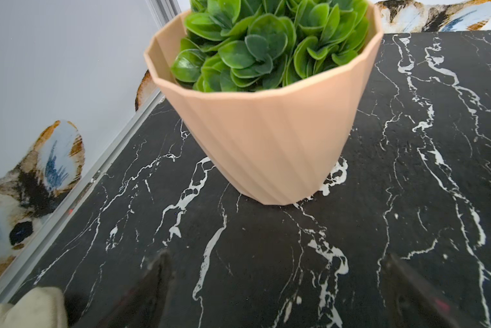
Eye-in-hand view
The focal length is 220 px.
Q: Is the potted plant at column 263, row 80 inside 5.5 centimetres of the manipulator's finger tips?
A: no
